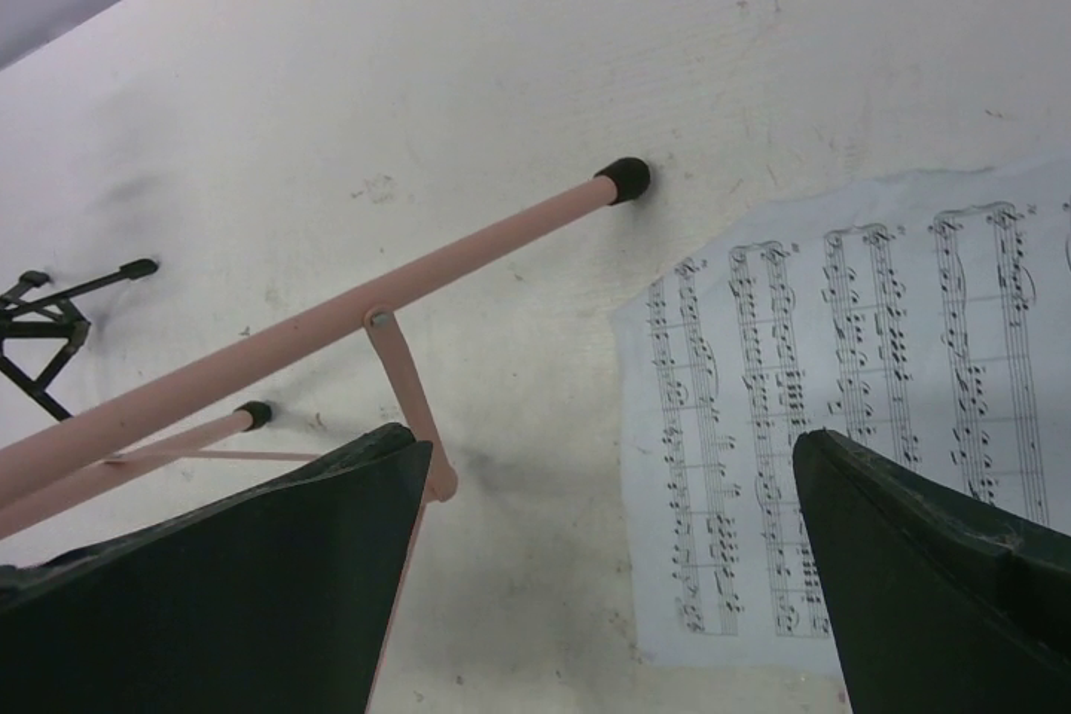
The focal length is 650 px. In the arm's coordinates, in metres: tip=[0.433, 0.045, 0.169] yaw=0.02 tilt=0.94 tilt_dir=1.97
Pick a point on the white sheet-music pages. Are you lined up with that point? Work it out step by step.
White sheet-music pages: pixel (961, 387)
Going straight down, the gripper lands at: (769, 389)
Error right in the image ≈ 0.077 m
Error up in the image ≈ 0.002 m
Image right, in the arm's axes = (cos(yaw), sin(yaw)) = (cos(0.02), sin(0.02)) = (1.000, 0.020)
Image up, in the arm's axes = (-sin(yaw), cos(yaw)) = (-0.020, 1.000)
Move = error right * image right + error up * image up = 0.077 * (1.000, 0.020) + 0.002 * (-0.020, 1.000) = (0.077, 0.004) m
New position = tip + move = (0.433, 0.045) + (0.077, 0.004) = (0.510, 0.049) m
Length of the move = sqrt(0.077^2 + 0.004^2) = 0.077 m
Lined up (within 0.02 m)? 0.077 >= 0.02, so no
